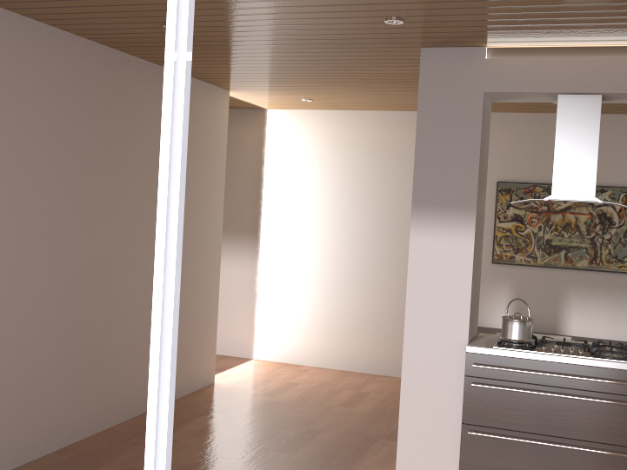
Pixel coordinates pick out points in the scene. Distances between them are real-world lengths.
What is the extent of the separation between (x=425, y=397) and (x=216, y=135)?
326cm

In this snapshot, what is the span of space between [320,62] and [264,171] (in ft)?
9.81

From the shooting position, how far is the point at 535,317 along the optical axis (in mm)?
7356

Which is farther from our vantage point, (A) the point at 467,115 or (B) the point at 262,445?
(B) the point at 262,445

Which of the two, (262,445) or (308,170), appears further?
(308,170)

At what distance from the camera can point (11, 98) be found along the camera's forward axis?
449cm

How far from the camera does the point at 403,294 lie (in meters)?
7.79

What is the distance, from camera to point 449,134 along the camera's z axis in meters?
4.68

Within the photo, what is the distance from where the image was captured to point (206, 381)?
7.03m

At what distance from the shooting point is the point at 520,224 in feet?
24.2

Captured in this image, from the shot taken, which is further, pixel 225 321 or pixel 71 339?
pixel 225 321

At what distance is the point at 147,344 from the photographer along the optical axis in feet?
19.8

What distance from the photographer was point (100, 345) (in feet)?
17.9

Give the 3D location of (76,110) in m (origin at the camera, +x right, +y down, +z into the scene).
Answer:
(-1.54, -0.81, 5.04)

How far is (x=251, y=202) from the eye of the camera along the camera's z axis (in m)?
8.35

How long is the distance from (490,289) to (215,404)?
290 cm

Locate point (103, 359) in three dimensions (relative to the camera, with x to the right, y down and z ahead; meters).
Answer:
(-1.49, 0.88, 5.50)

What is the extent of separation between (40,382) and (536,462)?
3069mm

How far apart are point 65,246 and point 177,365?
1857 millimetres

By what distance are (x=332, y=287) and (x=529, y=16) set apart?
461 cm

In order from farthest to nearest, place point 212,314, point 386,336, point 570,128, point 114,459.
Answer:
1. point 386,336
2. point 212,314
3. point 114,459
4. point 570,128

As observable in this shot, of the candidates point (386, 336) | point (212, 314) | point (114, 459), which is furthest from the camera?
point (386, 336)

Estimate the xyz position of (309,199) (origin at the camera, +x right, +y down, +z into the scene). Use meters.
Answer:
(-0.04, -0.38, 8.12)
